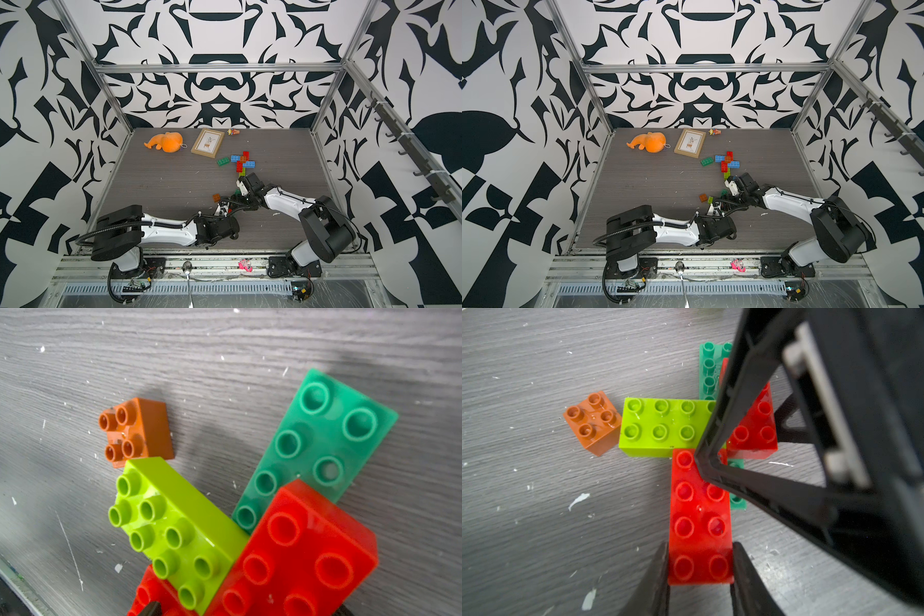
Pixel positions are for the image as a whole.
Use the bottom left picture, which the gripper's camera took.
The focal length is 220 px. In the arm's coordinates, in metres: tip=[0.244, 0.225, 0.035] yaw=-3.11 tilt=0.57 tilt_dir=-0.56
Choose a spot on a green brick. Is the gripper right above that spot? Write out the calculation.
Green brick: at (321, 445)
Going straight down, the gripper lands at: (250, 611)
Gap right in the picture ≈ 0.025 m
Gap up in the picture ≈ 0.065 m
Picture right, in the arm's axes = (cos(yaw), sin(yaw)) = (cos(-3.11), sin(-3.11)) = (-1.000, -0.032)
Picture up, in the arm's axes = (-sin(yaw), cos(yaw)) = (0.032, -1.000)
Move = gap right * picture right + gap up * picture up = 0.025 * (-1.000, -0.032) + 0.065 * (0.032, -1.000) = (-0.023, -0.066) m
Goal = tip + move = (0.244, 0.225) + (-0.023, -0.066) = (0.221, 0.159) m
Distance to move = sqrt((-0.023)^2 + (-0.066)^2) = 0.070 m
Lined up (within 0.02 m)? 0.070 >= 0.02, so no
